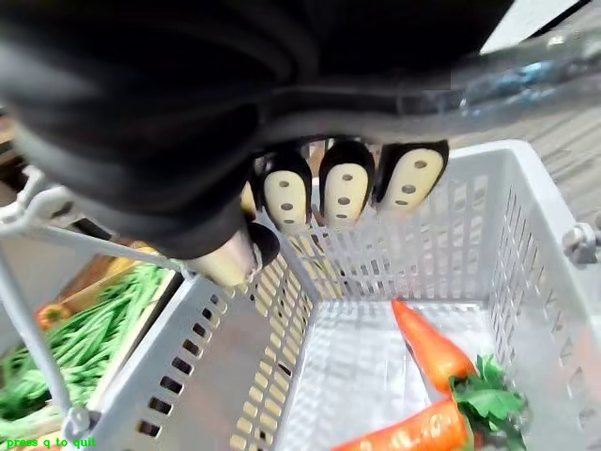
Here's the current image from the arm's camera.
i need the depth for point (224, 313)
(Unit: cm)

24.7 cm

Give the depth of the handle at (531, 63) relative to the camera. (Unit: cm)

5.4 cm

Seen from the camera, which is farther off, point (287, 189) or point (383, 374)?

Point (383, 374)

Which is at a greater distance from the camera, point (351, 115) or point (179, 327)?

Point (179, 327)

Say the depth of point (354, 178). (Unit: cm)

8.3 cm

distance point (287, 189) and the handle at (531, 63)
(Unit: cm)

6.1 cm

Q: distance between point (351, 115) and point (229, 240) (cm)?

4.8 cm

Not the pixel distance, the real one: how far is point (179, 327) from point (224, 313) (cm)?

4.3 cm

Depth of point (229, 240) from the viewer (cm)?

8.5 cm

